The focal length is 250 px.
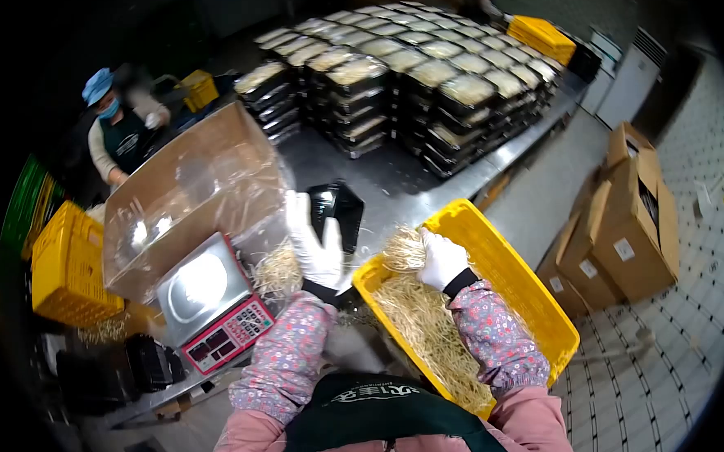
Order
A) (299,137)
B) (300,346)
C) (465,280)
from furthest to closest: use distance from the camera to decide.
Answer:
(299,137)
(465,280)
(300,346)

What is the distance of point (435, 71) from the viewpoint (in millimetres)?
609

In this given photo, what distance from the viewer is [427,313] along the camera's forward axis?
2.201ft

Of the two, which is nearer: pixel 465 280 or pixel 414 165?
pixel 465 280

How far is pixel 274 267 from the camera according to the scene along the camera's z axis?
666mm

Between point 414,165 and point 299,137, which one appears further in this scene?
point 299,137

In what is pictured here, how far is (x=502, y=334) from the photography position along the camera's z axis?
12.90 inches

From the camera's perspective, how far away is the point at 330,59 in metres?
0.661

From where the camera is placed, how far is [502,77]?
616mm

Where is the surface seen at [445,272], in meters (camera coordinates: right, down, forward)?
(0.142, 0.081, 0.413)

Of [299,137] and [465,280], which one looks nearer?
[465,280]

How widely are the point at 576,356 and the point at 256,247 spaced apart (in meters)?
1.612

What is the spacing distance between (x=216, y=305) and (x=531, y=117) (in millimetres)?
1381

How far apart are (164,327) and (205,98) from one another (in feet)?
7.928

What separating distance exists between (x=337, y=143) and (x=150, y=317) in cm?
93.4

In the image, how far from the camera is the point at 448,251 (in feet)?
1.427

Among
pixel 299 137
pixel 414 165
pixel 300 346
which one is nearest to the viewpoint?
pixel 300 346

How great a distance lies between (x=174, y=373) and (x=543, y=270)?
2.007m

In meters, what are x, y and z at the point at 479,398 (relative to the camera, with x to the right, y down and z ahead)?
(0.333, 0.504, 0.541)

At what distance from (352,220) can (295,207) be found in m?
0.188

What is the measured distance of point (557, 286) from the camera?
3.966ft

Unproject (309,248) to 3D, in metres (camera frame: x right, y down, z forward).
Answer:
(-0.078, 0.034, 0.371)

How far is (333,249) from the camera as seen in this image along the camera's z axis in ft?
1.246
